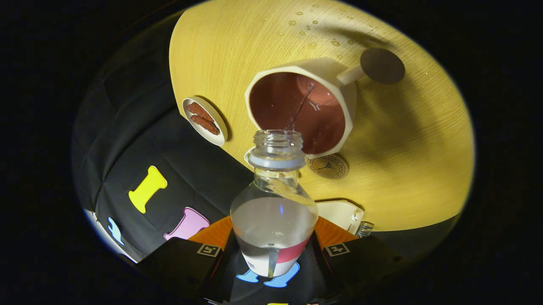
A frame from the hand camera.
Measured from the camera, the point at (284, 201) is 8 centimeters away.
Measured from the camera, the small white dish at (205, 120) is 38 centimeters away.
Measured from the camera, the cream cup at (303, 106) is 19 centimeters away.
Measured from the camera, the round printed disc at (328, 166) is 28 centimeters away.
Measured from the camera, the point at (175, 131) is 64 centimeters away.
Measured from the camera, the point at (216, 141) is 46 centimeters away.
